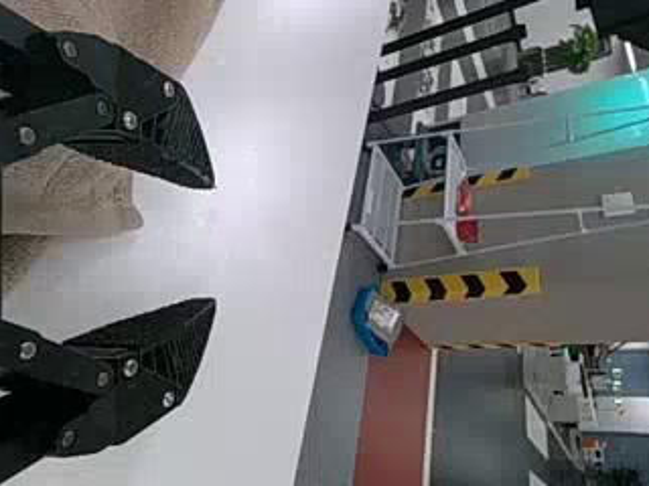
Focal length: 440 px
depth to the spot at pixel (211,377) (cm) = 28
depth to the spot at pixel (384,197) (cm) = 233
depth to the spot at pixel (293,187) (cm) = 38
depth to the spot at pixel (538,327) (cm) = 224
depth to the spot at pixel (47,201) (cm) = 20
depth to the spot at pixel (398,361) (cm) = 242
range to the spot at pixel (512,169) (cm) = 227
